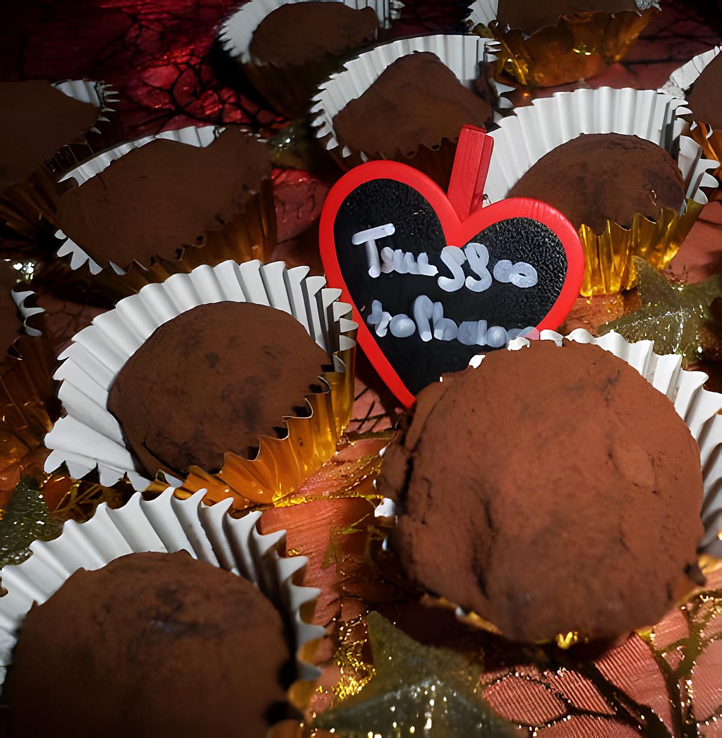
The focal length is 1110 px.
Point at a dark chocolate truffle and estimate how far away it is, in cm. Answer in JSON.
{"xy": [549, 493], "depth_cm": 11.5}
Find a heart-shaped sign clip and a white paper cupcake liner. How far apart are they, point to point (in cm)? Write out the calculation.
Heart-shaped sign clip: at (444, 264), depth ≈ 13.8 cm
White paper cupcake liner: at (138, 325), depth ≈ 15.4 cm
Difference in the image plane ≈ 4.2 cm
Depth difference = 15.4 - 13.8 = 1.6 cm
Total distance = √(difference in the image plane² + depth difference²) = √(4.2² + 1.6²) = 4.5 cm
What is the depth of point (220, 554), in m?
0.13
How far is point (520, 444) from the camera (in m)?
0.12
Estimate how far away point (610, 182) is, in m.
0.16
